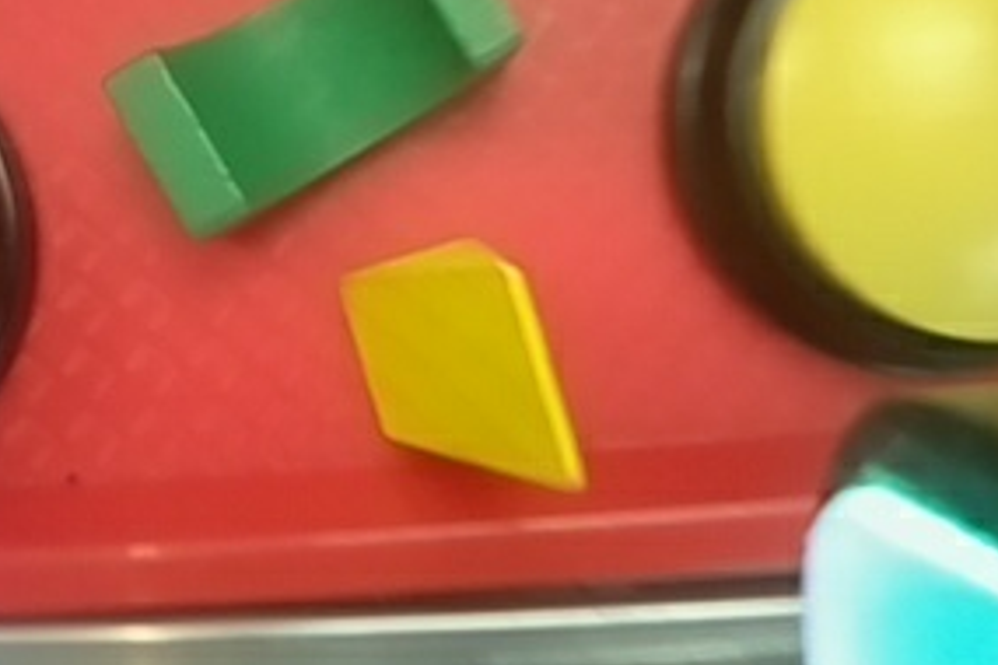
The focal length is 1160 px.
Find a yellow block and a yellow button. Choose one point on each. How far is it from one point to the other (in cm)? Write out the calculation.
Yellow block: at (446, 330), depth ≈ 16.8 cm
Yellow button: at (985, 85), depth ≈ 17.0 cm
Offset in the image plane ≈ 8.8 cm
Depth offset = 17.0 − 16.8 = 0.2 cm
Distance = √(offset in the image plane² + depth offset²) = √(8.8² + 0.2²) = 8.8 cm
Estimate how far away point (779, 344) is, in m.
0.203
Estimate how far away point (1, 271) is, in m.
0.194
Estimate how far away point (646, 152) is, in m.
0.206
